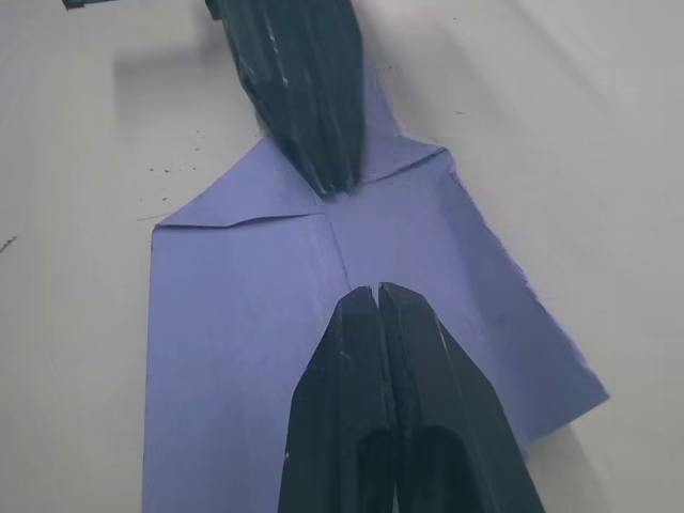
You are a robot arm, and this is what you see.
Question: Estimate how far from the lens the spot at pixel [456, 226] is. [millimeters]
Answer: about 115 millimetres

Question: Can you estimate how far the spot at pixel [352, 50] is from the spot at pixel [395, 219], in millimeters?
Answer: about 61 millimetres

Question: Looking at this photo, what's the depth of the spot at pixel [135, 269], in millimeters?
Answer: about 105 millimetres

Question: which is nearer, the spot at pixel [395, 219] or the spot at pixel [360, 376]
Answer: the spot at pixel [360, 376]

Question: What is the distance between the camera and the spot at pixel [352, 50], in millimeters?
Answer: about 137 millimetres

